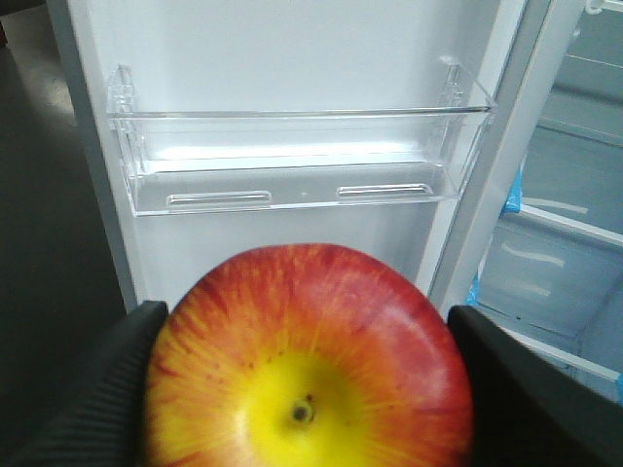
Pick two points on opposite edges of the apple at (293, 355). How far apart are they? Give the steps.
Real size ≈ 6.1 cm
Edge pixels: (151, 355), (459, 355)
Size in pixels = 459 - 151 = 308 px
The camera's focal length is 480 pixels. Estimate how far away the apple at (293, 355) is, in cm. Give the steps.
Distance from the camera = focal length * real size / size in pixels = 480 * 6.1 / 308 = 9.5 cm
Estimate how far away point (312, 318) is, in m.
0.09
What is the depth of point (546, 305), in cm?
115.2
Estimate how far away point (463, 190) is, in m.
0.42
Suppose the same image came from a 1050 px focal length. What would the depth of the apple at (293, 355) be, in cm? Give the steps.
Distance from the camera = focal length * real size / size in pixels = 1050 * 6.1 / 308 = 20.8 cm
